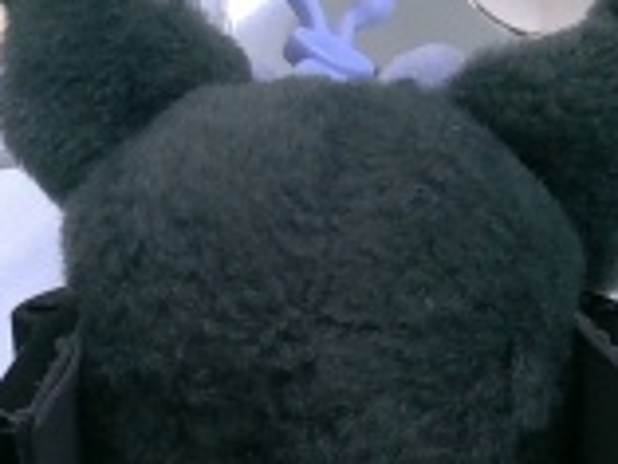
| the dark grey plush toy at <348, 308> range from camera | 7.4 cm |
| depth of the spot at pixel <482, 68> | 9.3 cm |
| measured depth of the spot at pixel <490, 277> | 7.9 cm |
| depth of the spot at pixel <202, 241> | 7.6 cm |
